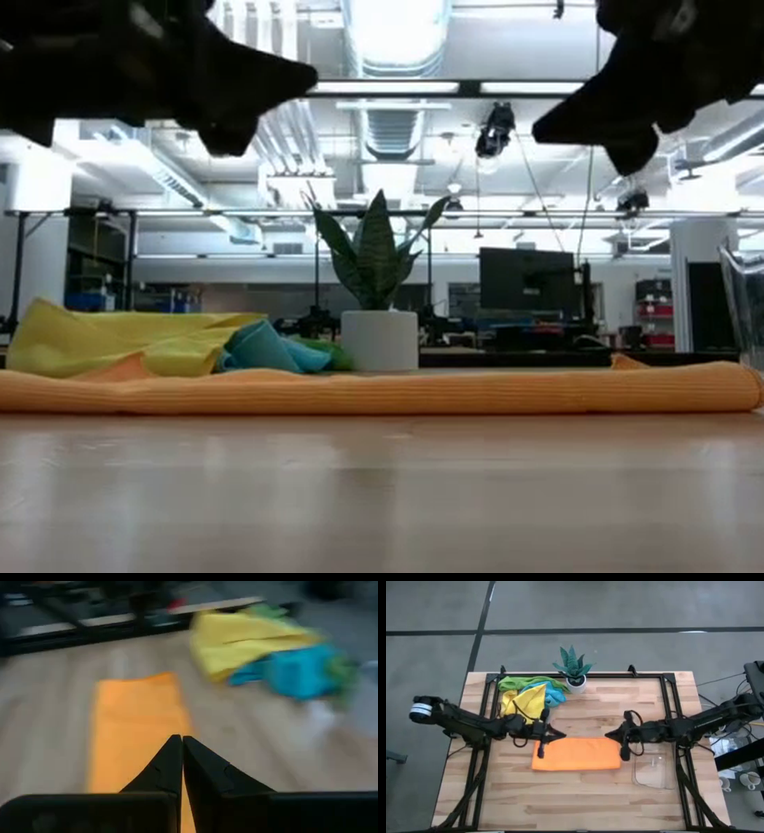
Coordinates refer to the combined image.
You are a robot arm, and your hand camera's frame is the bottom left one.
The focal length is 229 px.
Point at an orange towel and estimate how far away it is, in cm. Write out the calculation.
Position in the image: (139, 727)
Endpoints: (91, 732), (190, 732)
Span in the image = 190 - 91 = 99 px
Actual span: about 15.6 cm
Depth = focal length * actual span / span in the image = 229 * 15.6 / 99 = 36.1 cm
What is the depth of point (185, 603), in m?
0.723
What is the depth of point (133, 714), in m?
0.385
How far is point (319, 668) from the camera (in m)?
0.399
